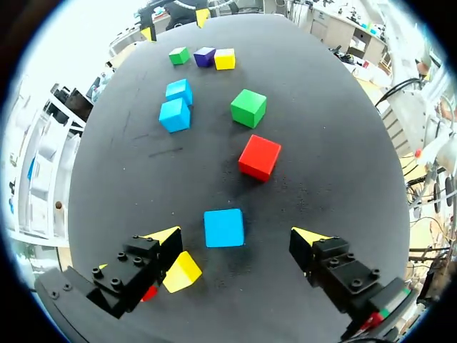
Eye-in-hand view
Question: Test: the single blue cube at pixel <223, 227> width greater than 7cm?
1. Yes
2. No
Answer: 2

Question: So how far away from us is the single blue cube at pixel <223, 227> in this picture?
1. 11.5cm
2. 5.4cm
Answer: 1

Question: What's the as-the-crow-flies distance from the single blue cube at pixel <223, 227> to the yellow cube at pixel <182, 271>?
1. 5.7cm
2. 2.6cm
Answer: 1

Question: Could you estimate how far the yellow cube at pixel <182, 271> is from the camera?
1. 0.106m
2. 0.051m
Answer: 1

